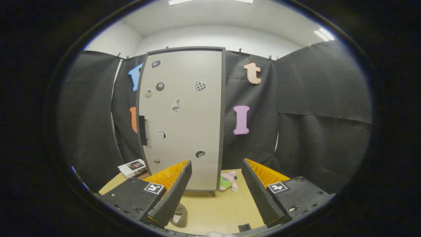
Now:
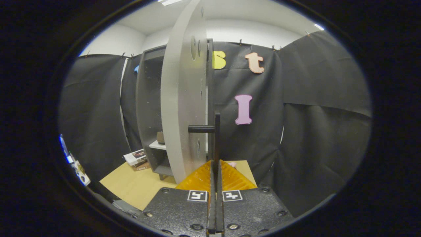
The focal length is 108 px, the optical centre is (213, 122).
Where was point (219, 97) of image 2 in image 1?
hidden
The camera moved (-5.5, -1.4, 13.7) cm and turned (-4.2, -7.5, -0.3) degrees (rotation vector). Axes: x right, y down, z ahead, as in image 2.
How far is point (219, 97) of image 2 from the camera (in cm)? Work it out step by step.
In image 1: hidden, so can't triangulate
Depth ≈ 87.6 cm
